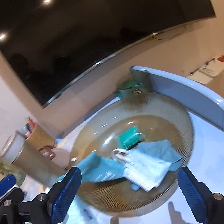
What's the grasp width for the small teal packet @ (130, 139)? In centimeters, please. 4.3 centimeters
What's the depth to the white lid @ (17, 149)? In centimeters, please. 20.1 centimeters
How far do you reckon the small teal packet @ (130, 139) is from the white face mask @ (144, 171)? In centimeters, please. 9.7 centimeters
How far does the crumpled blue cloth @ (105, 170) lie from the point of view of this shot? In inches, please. 9.6 inches
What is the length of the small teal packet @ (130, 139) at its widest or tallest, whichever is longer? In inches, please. 2.4 inches
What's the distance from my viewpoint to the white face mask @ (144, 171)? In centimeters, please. 23.6 centimeters
